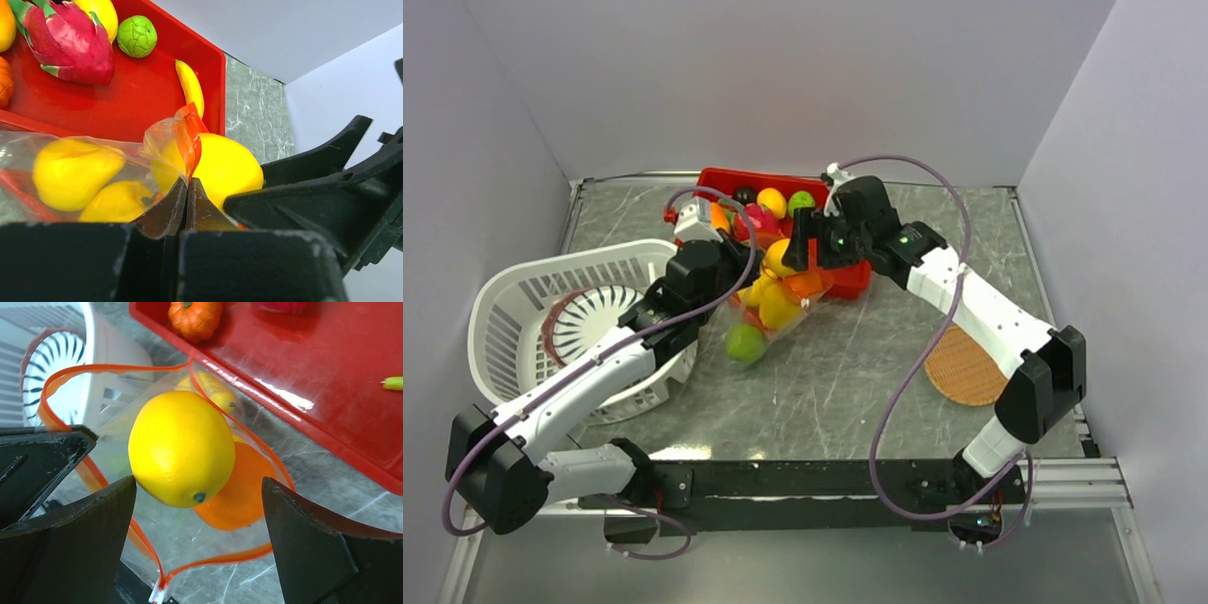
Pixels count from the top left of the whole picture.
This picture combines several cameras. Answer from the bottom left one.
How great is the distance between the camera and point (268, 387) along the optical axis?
0.35 metres

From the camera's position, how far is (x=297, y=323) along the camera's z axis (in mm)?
336

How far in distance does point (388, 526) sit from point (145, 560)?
0.39m

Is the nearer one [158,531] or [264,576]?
[264,576]

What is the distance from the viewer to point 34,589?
6.7 cm

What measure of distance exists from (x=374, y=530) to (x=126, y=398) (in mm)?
365

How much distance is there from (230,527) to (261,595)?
241 millimetres

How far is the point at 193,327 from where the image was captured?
0.35 m

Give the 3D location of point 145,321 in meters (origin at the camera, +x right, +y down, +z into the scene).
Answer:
(-0.089, -0.191, 0.360)

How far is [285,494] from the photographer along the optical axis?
110 mm

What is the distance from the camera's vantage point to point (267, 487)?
5.25 inches

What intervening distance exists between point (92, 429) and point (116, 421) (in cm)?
5.1

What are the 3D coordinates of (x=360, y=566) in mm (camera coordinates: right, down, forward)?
(33, 25, 53)

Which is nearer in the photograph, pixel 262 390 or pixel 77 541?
pixel 77 541

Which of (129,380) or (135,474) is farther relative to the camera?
(129,380)

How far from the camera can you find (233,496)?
0.18 m

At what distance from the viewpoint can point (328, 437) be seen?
0.846 feet

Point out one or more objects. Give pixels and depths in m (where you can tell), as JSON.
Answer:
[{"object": "small pumpkin", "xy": [194, 318], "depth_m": 0.350}, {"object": "zipper strip", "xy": [214, 561]}, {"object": "yellow lemon", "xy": [181, 448], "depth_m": 0.132}]
